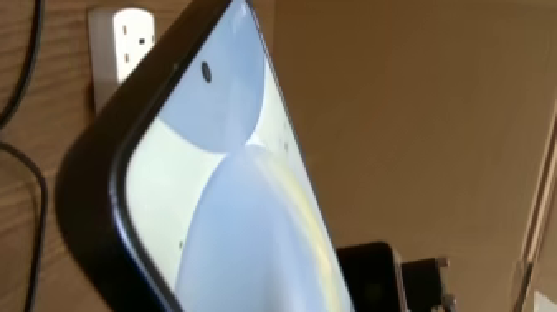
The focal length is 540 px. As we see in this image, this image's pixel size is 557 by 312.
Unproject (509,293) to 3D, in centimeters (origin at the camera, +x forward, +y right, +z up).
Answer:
(80.1, 36.7, -21.8)

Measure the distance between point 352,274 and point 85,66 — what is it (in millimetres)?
317

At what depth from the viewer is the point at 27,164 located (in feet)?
1.380

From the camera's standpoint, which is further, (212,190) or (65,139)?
(65,139)

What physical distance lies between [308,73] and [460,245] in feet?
1.176

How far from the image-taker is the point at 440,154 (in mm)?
789

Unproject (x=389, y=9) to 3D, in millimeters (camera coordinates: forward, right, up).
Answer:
(766, 160, 211)

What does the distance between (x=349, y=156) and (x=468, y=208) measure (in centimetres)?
20.3

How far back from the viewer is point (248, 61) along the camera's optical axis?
0.358ft

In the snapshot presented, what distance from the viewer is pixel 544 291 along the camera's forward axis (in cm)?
78.1

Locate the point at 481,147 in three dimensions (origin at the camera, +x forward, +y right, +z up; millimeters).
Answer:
(764, 301, 13)

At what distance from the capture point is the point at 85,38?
0.460 metres

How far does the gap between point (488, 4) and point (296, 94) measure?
1.025 feet

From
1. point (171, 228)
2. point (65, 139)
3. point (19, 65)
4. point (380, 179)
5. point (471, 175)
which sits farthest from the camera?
point (380, 179)

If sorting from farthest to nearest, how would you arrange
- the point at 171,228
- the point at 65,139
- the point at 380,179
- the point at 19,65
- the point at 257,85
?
1. the point at 380,179
2. the point at 65,139
3. the point at 19,65
4. the point at 257,85
5. the point at 171,228

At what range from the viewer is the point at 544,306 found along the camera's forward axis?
2.579 feet

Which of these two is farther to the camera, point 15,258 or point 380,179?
point 380,179

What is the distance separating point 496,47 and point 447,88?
89 mm

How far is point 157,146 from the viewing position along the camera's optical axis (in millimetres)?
69

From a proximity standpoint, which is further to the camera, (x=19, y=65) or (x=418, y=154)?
(x=418, y=154)

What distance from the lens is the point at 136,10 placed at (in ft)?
1.555

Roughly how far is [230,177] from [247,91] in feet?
0.074

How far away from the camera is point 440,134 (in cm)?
78.2
